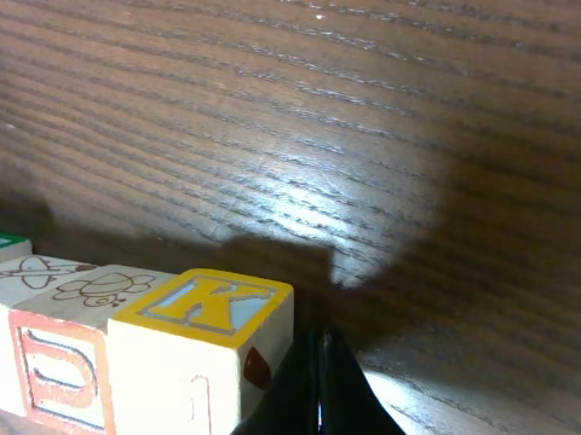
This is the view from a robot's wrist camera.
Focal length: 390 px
Q: What is the depth value of pixel (375,135)? Tell me briefly.
A: About 8.2 centimetres from the camera.
Q: Could you estimate how far pixel (165,32) is from the camera? Tell me briefly.
A: Close to 9.6 centimetres.
Q: Where along the depth axis is pixel (403,265), counting from the camera? Tell me briefly.
A: Depth: 8.6 centimetres.
Q: Which is nearer to us in this shot, pixel (13,172) or pixel (458,168)? Answer in a sentence.
A: I'd say pixel (458,168).
Q: distance from camera to pixel (326,262)? Tell me briefly.
A: About 9.3 centimetres from the camera.
Q: For this image, determine the depth of pixel (345,97). Tell me briefly.
A: Maybe 8.3 centimetres.
Q: Quick check: how far is pixel (375,135) from pixel (403,265)? Tell me briefly.
A: Around 2.9 centimetres, point to point.
